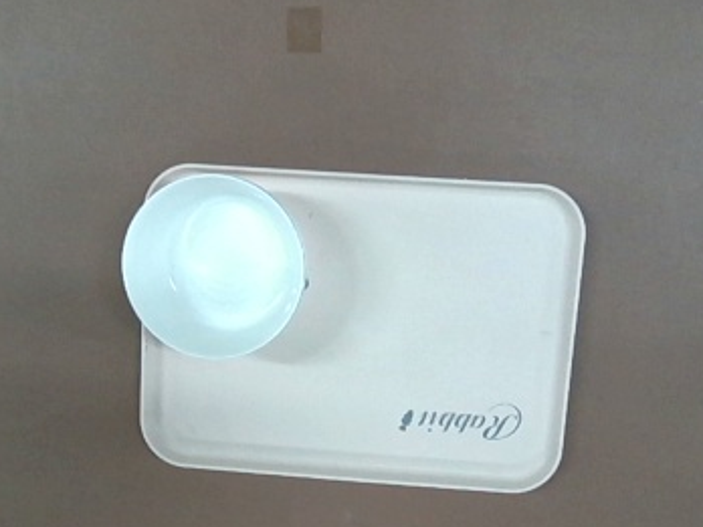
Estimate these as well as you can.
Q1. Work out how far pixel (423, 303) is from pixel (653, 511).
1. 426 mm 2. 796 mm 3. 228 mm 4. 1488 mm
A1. 3

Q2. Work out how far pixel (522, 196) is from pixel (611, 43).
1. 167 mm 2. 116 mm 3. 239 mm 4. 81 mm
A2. 2

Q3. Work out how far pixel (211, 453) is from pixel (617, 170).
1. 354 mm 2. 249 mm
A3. 1

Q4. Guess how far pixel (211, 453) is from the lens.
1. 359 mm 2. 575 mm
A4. 2

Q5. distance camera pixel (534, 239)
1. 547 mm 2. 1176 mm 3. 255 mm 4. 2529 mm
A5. 1

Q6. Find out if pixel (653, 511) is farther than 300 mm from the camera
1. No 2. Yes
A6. 2

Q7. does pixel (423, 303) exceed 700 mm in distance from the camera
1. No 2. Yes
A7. 1

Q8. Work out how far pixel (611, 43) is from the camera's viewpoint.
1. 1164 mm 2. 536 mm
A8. 2

